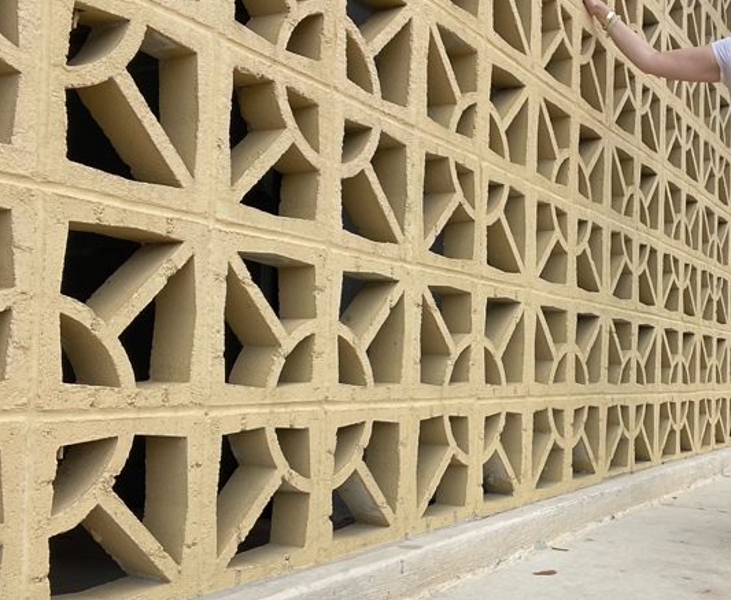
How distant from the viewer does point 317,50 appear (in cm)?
258

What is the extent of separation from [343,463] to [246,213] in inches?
30.7

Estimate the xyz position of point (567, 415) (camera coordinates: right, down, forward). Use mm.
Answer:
(834, 476, 4098)

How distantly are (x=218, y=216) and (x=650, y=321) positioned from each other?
3.47m

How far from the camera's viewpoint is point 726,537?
395 centimetres

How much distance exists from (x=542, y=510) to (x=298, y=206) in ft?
5.50

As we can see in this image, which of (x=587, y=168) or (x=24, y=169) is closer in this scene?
(x=24, y=169)

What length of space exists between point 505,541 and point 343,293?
3.80 feet

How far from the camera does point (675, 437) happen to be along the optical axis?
5613 mm

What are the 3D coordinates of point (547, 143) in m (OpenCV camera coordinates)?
(0.74, -0.64, 4.01)

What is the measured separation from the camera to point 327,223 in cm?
259

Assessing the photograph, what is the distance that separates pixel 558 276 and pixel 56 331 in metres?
2.69

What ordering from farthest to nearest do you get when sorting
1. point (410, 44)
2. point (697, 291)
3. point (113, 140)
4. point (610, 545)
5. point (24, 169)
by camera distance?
1. point (697, 291)
2. point (610, 545)
3. point (410, 44)
4. point (113, 140)
5. point (24, 169)

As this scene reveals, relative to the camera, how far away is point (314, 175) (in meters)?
2.56

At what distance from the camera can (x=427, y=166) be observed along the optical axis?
320 centimetres

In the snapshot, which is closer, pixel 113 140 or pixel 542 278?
pixel 113 140

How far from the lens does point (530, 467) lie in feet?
12.3

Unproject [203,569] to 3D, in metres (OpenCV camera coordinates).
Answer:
(-0.35, 0.58, 2.19)

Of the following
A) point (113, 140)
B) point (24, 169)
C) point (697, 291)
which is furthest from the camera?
point (697, 291)

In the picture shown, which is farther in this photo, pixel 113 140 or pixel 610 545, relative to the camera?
pixel 610 545

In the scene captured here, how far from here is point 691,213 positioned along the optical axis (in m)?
6.04

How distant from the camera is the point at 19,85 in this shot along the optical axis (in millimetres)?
1760

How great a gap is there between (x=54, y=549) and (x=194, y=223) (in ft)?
5.50
